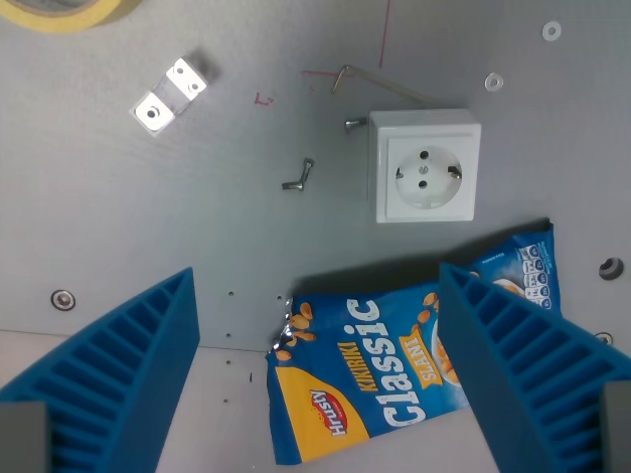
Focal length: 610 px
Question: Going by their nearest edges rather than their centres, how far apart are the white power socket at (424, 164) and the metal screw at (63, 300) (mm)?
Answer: 231

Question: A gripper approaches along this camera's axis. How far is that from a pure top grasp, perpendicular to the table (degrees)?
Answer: 24

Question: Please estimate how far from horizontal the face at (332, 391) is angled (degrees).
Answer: 4

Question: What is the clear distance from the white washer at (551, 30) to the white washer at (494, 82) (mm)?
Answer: 33

